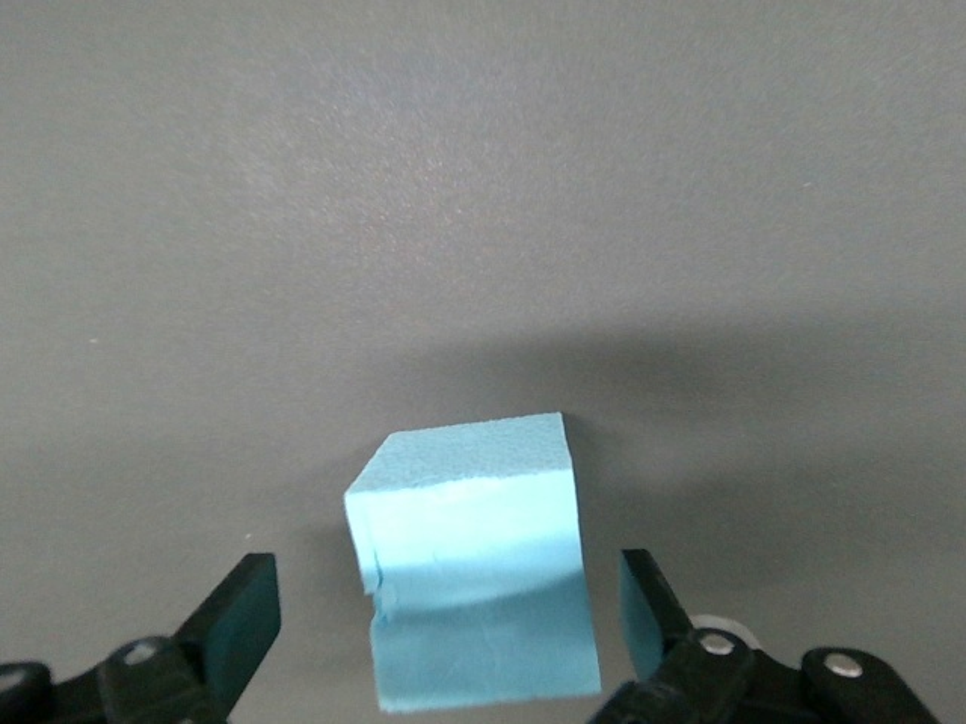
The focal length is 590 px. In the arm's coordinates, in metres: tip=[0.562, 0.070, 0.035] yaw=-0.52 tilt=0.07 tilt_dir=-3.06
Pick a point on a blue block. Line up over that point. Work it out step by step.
Blue block: at (476, 581)
Where the gripper would land: (451, 589)
Offset right in the image ≈ 0.010 m
Offset up in the image ≈ 0.015 m
Image right, in the arm's axes = (cos(yaw), sin(yaw)) = (cos(-0.52), sin(-0.52)) = (0.868, -0.497)
Image up, in the arm's axes = (-sin(yaw), cos(yaw)) = (0.497, 0.868)
Move = offset right × image right + offset up × image up = 0.010 × (0.868, -0.497) + 0.015 × (0.497, 0.868) = (0.016, 0.008) m
New position = tip + move = (0.562, 0.070) + (0.016, 0.008) = (0.578, 0.078) m
Distance to move = √(0.016² + 0.008²) = 0.018 m
Lined up already (within 0.02 m)? 0.018 < 0.02, so yes
